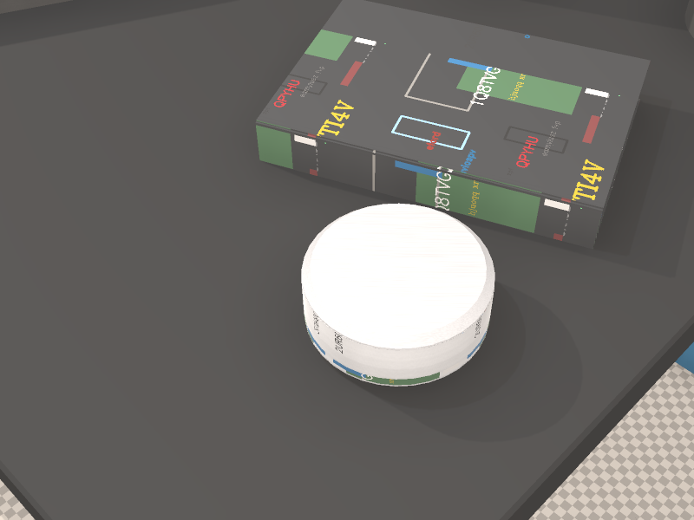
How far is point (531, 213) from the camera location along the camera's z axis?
46.9 cm

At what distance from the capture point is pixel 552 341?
433mm

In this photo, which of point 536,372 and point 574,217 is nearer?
point 536,372

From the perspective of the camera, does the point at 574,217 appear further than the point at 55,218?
No

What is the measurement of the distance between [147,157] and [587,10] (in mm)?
293

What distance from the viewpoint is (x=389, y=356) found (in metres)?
0.398

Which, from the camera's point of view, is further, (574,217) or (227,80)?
(227,80)

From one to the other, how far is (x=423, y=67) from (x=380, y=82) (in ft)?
0.090

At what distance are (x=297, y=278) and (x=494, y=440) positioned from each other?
124mm

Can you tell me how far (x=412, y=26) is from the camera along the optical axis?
1.811 ft

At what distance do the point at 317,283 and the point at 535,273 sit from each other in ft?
0.374

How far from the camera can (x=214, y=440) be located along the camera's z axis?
1.317 ft

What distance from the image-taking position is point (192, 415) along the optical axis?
410 millimetres

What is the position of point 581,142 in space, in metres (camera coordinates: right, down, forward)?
(0.118, -0.059, 0.482)

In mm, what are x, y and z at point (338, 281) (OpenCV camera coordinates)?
(-4, 9, 413)

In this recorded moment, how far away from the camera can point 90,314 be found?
1.472 ft

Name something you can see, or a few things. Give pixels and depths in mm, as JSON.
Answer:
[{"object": "book", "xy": [458, 118], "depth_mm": 496}]

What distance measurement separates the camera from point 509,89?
1.678ft
